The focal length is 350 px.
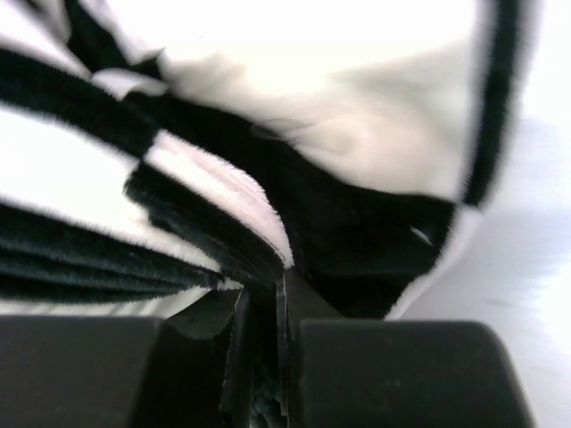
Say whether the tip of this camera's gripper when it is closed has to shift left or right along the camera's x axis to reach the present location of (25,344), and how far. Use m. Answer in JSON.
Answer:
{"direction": "left", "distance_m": 0.018}

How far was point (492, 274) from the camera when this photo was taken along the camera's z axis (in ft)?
0.42

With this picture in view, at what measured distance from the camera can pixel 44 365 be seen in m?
0.03

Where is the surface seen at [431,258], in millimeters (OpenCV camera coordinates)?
(61, 16, 145)

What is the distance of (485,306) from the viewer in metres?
0.13

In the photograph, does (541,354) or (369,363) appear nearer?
(369,363)

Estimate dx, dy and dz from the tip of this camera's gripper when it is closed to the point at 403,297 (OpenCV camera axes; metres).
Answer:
(0.058, 0.017, 0.002)

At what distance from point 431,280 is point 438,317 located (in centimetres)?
1.6

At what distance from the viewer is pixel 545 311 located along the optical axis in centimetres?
11.9

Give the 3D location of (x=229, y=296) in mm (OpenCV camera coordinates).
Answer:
(-15, 21, 95)

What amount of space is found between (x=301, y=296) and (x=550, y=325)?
0.09 meters

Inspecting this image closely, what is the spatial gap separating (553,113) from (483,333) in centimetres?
11.2

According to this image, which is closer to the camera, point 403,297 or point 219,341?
point 219,341

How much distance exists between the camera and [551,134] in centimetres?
11.1

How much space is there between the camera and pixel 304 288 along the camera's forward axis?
10.2 cm

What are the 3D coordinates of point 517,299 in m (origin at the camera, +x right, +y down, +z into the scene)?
(0.082, 0.028, 0.123)

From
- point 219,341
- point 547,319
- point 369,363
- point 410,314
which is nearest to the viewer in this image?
point 369,363

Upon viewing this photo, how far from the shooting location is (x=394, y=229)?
0.492 feet

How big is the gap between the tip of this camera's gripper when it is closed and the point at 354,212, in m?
0.04

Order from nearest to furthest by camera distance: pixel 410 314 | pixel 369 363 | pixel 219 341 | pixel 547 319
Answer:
1. pixel 369 363
2. pixel 219 341
3. pixel 547 319
4. pixel 410 314

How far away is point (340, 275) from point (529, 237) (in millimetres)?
70

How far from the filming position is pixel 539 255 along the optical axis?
0.12m

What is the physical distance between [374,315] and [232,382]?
0.305 feet

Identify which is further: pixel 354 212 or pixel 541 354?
pixel 354 212

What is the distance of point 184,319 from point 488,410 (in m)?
0.06

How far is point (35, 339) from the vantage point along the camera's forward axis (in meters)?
0.03
